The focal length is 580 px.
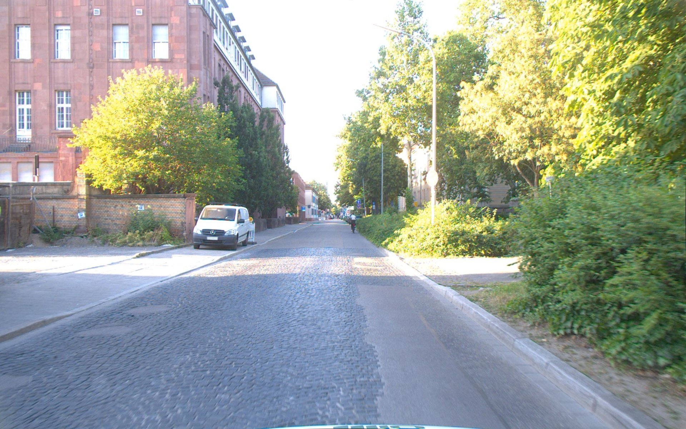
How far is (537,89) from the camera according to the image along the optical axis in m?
27.0

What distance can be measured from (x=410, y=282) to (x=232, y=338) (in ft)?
21.1

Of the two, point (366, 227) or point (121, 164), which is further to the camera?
point (366, 227)

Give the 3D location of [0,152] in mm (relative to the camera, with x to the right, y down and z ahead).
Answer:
(-23251, -3744, 38485)

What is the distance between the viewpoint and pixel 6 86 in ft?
126

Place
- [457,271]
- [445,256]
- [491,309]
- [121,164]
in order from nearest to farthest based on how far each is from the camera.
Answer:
[491,309]
[457,271]
[445,256]
[121,164]

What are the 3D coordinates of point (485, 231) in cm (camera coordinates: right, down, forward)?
(501, 73, 2116)

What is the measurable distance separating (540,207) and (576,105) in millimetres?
6212

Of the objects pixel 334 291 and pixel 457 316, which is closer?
pixel 457 316

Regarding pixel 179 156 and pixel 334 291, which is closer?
pixel 334 291

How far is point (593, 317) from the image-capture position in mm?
6423

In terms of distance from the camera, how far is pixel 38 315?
8633 millimetres

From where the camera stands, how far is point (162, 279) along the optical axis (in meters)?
13.9

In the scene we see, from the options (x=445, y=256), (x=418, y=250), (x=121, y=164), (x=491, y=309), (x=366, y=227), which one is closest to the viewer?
(x=491, y=309)

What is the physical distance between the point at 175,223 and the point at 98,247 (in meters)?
3.53

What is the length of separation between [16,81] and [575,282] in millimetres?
41507

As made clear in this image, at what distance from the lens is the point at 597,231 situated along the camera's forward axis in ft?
21.2

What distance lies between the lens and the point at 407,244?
22.1m

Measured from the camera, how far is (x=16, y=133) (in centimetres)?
3878

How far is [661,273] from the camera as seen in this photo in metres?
5.52

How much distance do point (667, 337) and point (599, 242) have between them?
1250mm

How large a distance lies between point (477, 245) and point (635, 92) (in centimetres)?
1026

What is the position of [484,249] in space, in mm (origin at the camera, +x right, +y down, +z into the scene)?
(4854, 1320, 20577)
